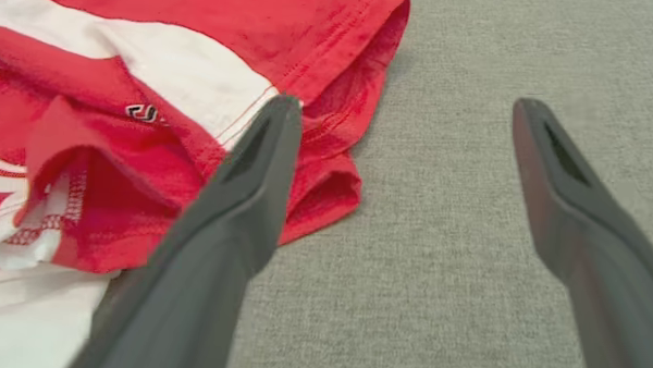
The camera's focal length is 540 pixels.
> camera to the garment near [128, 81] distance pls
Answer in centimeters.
Approximately 24.9 cm
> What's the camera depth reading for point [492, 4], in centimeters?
Approximately 35.1 cm
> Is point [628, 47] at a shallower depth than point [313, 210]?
No
